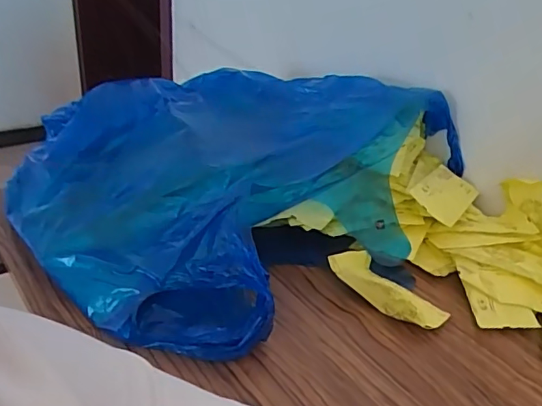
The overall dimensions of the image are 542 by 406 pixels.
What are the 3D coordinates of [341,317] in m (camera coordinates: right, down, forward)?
(0.095, 0.154, 0.671)

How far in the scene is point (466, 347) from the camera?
642 mm

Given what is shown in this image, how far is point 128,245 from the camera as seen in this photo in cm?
68.4

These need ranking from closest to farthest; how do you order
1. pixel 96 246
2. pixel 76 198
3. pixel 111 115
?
pixel 96 246 < pixel 76 198 < pixel 111 115

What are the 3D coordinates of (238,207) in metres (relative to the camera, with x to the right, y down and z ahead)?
(-0.042, 0.006, 0.654)

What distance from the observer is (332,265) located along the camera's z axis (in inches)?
27.53

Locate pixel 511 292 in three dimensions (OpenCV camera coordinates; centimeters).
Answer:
(34.6, 12.9, 70.5)

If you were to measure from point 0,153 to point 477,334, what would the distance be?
7.949ft

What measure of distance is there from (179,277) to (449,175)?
1.706 ft

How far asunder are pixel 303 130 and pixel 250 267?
31.8 cm

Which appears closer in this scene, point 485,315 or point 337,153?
point 485,315

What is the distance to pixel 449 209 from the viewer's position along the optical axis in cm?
80.1

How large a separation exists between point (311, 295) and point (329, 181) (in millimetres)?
174

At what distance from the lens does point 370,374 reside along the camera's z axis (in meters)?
0.59

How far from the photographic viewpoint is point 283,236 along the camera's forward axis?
0.77 metres

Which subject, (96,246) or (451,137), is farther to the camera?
(451,137)

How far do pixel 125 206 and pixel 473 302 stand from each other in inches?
20.04

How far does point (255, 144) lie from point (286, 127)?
3.36 inches

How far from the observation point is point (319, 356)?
610 mm

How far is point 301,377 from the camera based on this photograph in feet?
1.93

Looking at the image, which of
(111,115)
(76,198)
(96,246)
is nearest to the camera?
(96,246)

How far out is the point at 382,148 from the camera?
2.612 feet

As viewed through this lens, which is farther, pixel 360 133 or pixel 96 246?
pixel 360 133
